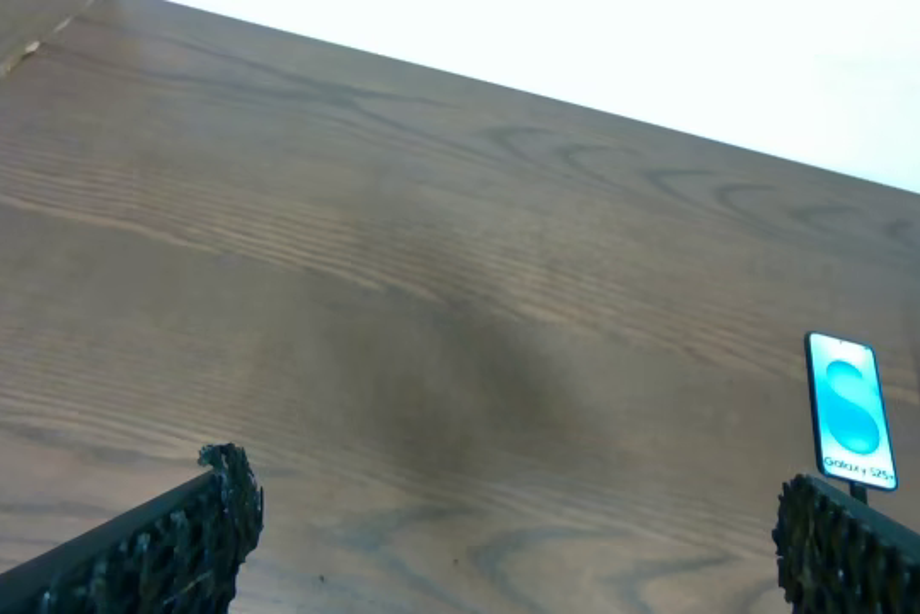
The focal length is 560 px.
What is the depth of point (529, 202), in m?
0.625
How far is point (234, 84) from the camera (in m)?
0.638
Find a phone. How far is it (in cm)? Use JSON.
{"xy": [852, 446], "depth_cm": 52.4}
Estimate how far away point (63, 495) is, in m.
0.393
